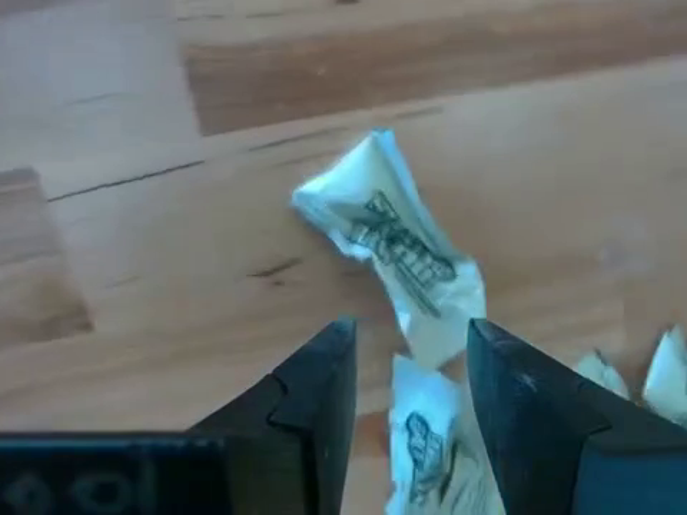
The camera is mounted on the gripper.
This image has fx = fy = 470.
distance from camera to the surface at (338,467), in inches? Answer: Roughly 3.2 inches.
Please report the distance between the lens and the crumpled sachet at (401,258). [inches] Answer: Roughly 4.7 inches.
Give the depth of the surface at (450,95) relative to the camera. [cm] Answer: Its depth is about 11.7 centimetres.
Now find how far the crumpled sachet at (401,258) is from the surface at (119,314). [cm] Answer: Estimated: 7.5 centimetres.
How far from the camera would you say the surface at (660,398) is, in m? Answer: It's about 0.138 metres away.
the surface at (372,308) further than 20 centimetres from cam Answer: Nope.
